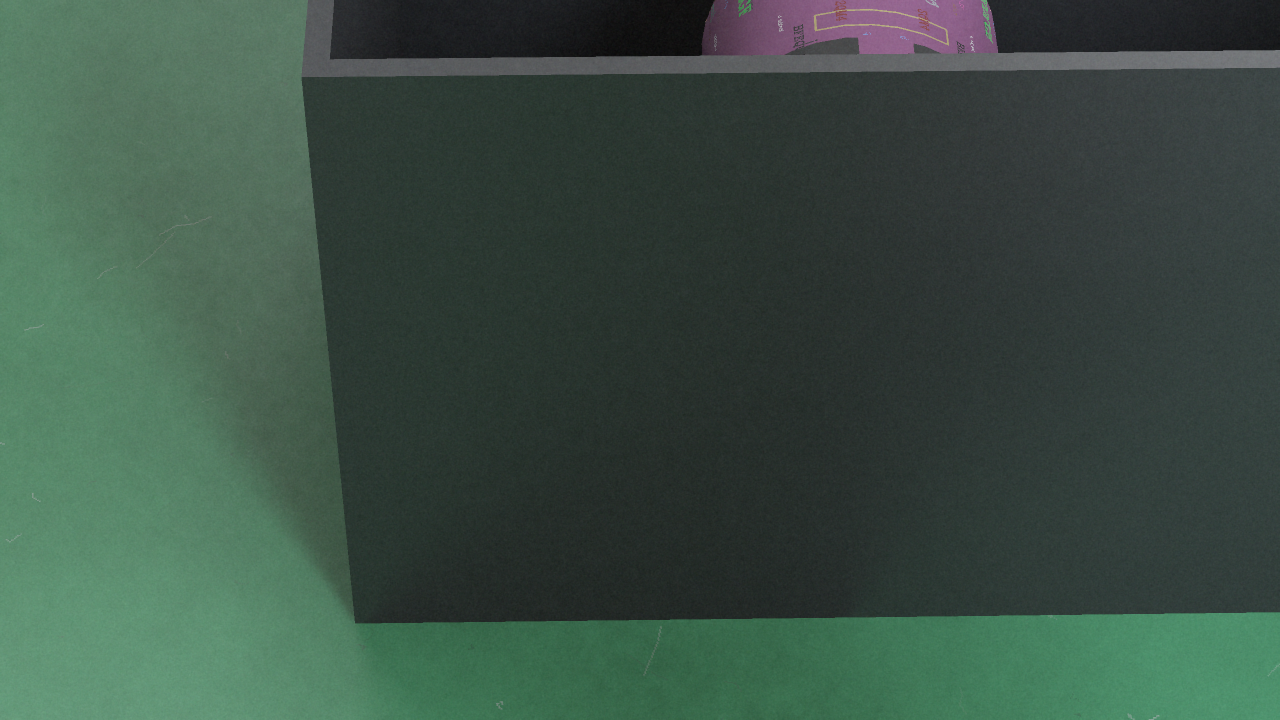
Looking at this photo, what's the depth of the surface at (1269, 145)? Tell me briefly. Maybe 64.1 centimeters.
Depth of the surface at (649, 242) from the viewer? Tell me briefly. Estimated at 65.7 centimeters.
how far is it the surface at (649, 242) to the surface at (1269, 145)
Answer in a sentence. It's about 12.8 centimeters.
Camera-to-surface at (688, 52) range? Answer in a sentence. It's roughly 87.5 centimeters from the lens.
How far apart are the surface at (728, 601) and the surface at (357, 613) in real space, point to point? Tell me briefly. ~8.7 centimeters
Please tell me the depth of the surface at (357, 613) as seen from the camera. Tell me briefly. Around 74.3 centimeters.
